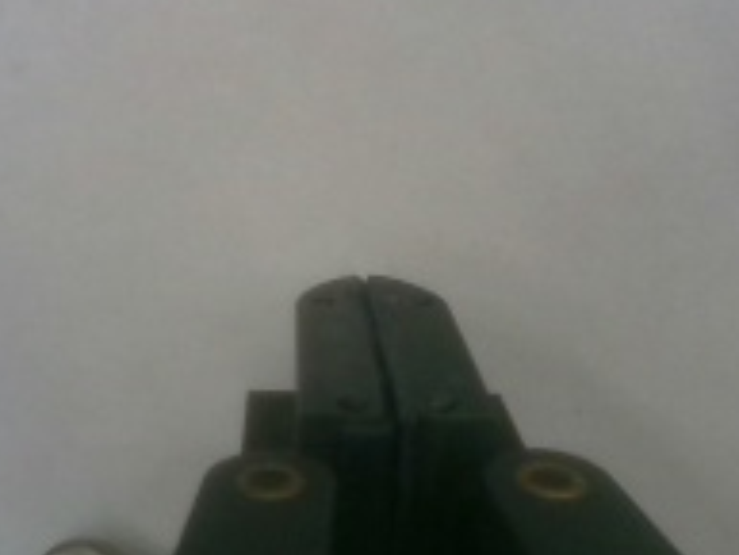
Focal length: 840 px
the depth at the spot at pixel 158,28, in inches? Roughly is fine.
6 inches.

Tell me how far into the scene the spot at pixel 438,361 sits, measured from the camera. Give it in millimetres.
85 millimetres.

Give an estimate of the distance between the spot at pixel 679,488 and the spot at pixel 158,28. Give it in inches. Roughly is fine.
4 inches.

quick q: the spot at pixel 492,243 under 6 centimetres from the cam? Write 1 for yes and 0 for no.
0

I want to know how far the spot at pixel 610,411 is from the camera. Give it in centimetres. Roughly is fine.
12 centimetres.

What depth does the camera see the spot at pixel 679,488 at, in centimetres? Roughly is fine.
12 centimetres.

